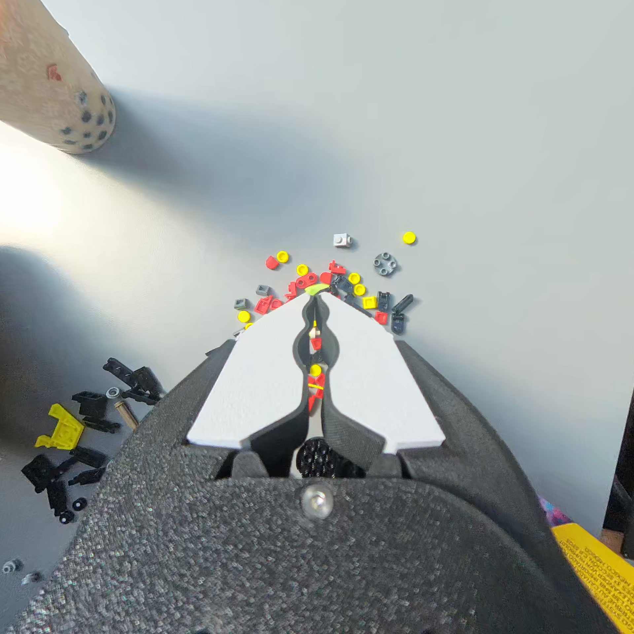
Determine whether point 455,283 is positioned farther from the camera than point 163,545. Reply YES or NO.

YES

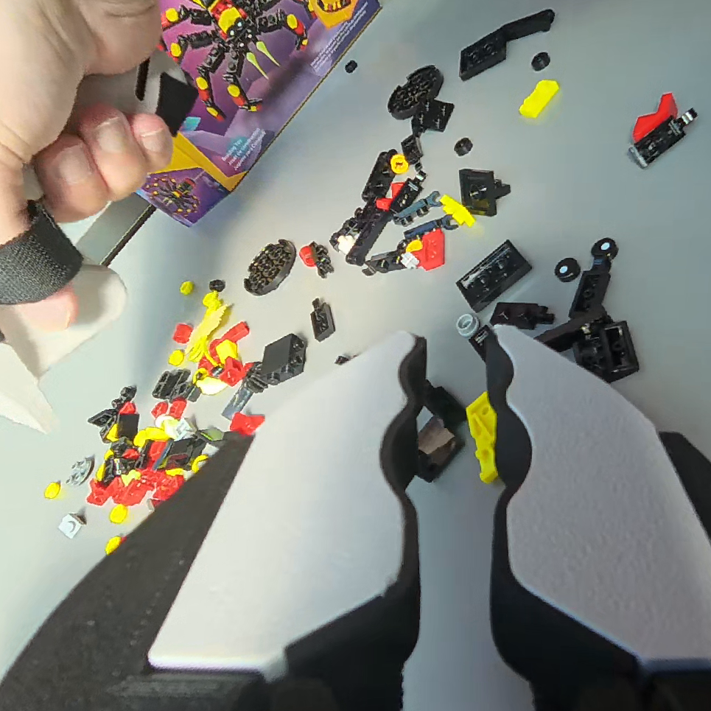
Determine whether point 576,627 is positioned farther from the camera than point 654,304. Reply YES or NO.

NO

